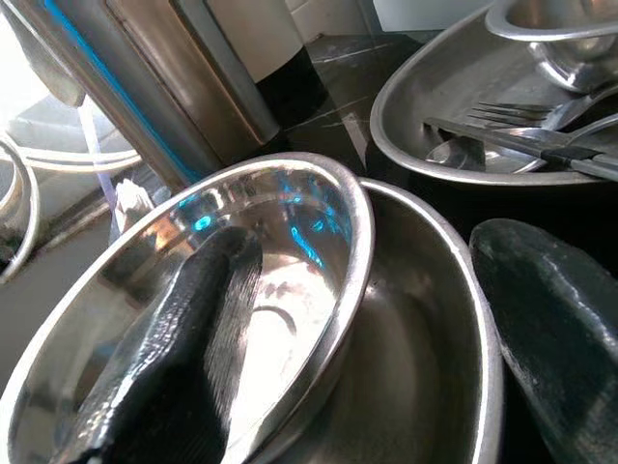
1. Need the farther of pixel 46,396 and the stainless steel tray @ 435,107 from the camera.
The stainless steel tray @ 435,107.
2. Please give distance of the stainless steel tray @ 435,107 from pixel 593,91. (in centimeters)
6.6 centimeters
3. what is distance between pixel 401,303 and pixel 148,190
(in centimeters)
My estimate is 27.1 centimeters.
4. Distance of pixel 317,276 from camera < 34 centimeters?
Yes.
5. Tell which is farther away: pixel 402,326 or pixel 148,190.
My answer is pixel 148,190.
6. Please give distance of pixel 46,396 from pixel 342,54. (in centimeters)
Looks like 36.5 centimeters.
